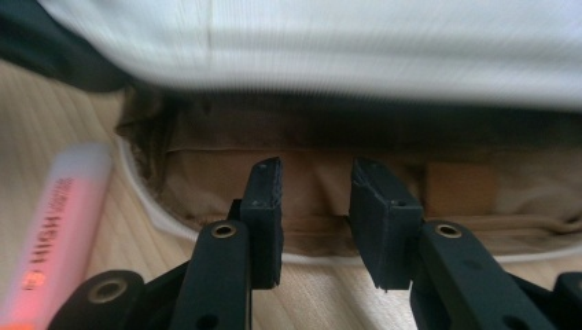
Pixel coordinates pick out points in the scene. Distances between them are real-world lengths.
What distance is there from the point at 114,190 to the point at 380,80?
136mm

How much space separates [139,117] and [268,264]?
8.6 centimetres

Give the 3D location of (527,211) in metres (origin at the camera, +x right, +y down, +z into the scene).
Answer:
(0.075, 0.015, 0.093)

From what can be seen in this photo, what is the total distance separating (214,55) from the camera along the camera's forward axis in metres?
0.065

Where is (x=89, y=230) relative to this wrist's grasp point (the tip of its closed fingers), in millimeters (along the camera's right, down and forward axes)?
(-96, 22, 16)

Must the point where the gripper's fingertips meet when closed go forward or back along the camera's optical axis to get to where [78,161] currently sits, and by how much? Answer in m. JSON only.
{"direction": "forward", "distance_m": 0.026}

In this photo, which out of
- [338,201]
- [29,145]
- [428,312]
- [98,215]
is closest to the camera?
[428,312]

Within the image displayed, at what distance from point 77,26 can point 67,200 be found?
91 mm

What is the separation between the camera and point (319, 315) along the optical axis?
112mm

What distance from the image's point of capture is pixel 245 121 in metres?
0.114

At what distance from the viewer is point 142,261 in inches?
4.97

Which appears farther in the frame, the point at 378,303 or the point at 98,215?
the point at 98,215

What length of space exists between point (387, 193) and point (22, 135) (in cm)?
20.0

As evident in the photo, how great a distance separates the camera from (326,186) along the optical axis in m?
0.103

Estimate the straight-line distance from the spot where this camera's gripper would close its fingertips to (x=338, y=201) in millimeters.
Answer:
14

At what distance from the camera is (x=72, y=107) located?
6.90 inches

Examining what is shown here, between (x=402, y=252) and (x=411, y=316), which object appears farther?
(x=411, y=316)

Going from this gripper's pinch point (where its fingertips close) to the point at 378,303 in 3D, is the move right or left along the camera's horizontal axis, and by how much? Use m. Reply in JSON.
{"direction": "right", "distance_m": 0.024}

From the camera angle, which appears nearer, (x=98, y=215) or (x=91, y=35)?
(x=91, y=35)

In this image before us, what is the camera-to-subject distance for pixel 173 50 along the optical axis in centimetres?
6.5

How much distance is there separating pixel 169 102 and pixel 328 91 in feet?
0.270

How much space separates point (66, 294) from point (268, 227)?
102 millimetres

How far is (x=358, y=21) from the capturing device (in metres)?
0.061

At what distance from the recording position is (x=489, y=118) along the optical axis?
4.05 inches

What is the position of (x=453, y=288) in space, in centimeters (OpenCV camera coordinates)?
(2.7, 2.1, 4.9)

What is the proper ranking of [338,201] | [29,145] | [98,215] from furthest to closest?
[29,145] > [98,215] > [338,201]

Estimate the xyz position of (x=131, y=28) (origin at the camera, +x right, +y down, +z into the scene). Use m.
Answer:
(-0.035, -0.030, 0.066)
